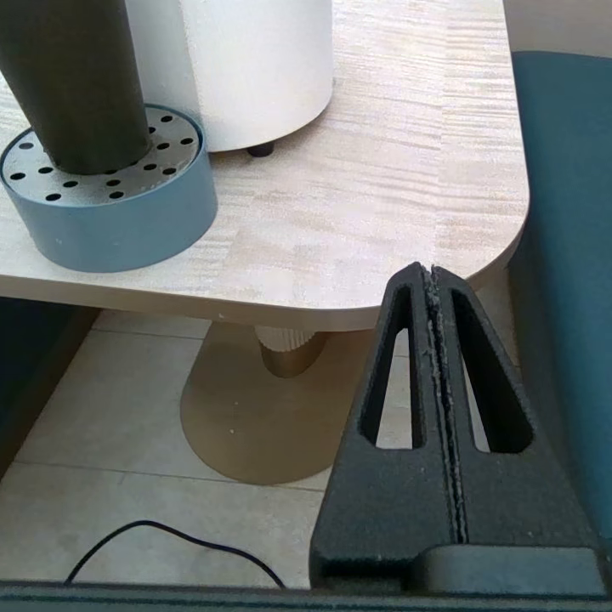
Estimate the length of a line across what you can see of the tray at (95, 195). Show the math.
Real size ≈ 11.3 cm
Opposite edges: (18, 211), (212, 173)
Apparent size = √((212 − 18)² + (211 − 173)²) = 198 px
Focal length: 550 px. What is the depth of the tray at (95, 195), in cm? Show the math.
Depth = focal length × real size ÷ apparent size = 550 × 11.3 ÷ 198 = 31.4 cm
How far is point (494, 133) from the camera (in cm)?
46.3
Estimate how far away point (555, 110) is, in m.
1.130
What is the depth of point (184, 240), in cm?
34.5
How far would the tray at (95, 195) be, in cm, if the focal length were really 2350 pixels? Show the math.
Depth = focal length × real size ÷ apparent size = 2350 × 11.3 ÷ 198 = 134.1 cm
